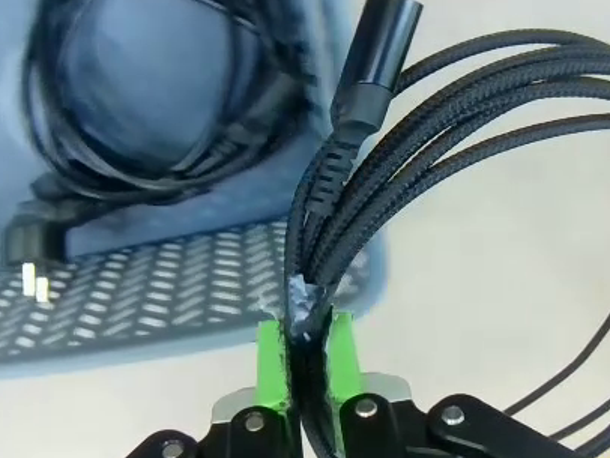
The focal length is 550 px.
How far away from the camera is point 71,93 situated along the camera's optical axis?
0.990 feet

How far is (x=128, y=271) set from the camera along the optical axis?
301 millimetres

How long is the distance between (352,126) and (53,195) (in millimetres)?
228

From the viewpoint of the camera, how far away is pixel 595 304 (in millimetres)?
399

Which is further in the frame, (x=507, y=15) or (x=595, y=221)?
(x=595, y=221)

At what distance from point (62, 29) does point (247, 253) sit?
172 millimetres

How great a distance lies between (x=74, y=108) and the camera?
0.30 meters

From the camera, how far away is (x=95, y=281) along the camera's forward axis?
29.2cm

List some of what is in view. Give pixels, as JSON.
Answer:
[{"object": "coiled black cable", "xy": [541, 162]}]

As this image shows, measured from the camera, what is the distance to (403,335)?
0.39 metres

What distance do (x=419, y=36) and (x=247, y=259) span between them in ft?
0.56

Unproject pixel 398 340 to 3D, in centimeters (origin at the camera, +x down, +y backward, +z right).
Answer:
(8.1, -38.8, 6.8)

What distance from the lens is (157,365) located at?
377 mm

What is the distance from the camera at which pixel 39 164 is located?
0.31 m

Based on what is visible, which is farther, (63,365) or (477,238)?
(477,238)

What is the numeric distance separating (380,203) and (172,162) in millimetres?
221

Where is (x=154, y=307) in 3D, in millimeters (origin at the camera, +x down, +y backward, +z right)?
(38, -258, -74)

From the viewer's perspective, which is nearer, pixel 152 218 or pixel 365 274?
pixel 365 274
